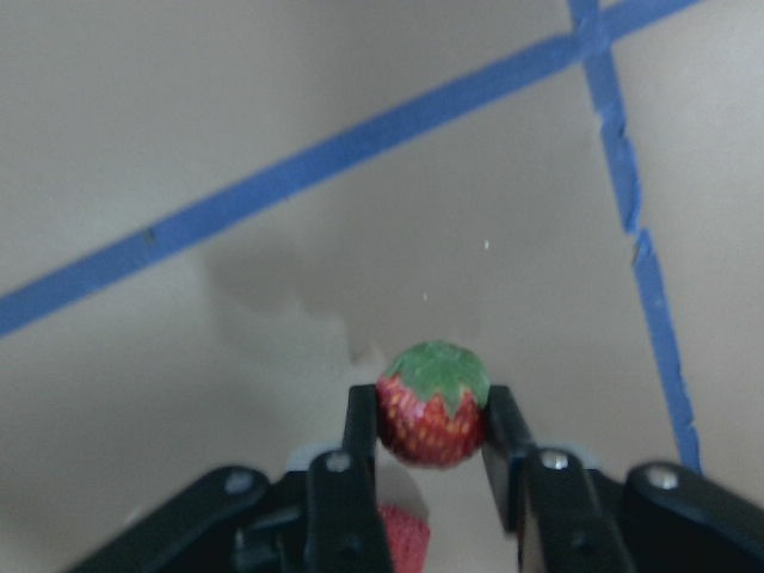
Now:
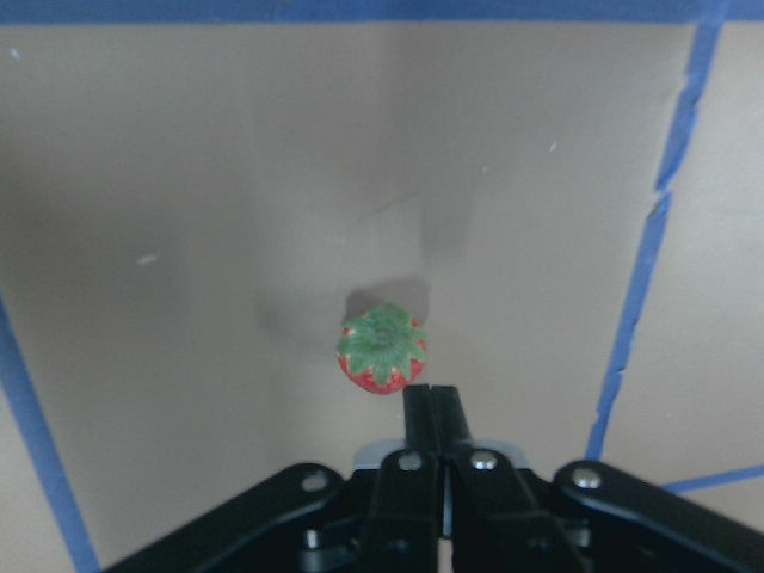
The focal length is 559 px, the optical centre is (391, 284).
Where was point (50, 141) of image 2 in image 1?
out of view
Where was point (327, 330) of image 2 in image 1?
hidden
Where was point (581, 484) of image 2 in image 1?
on the gripper
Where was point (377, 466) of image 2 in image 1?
on the gripper
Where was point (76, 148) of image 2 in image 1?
out of view
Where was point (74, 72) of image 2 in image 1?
out of view
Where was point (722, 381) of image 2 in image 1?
out of view
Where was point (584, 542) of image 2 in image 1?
on the gripper
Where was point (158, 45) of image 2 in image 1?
out of view
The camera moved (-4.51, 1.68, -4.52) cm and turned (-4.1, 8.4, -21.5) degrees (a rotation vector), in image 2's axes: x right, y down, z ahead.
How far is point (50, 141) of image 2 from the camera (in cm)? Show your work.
Match in image 1: out of view, so can't triangulate
Depth by eye ~ 15.9 cm
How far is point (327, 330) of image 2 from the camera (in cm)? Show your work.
Match in image 1: hidden, so can't triangulate
Depth by eye ~ 20.9 cm
